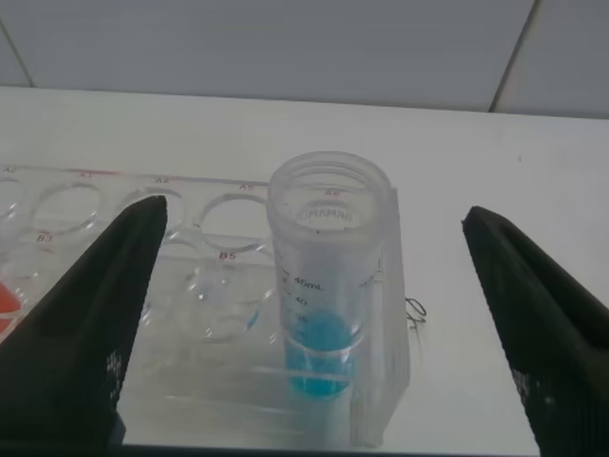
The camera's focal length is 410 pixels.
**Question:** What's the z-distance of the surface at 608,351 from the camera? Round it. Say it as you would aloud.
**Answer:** Eight centimetres

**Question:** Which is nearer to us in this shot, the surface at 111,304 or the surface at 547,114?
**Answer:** The surface at 111,304

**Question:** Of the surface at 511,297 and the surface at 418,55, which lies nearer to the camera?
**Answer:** The surface at 511,297

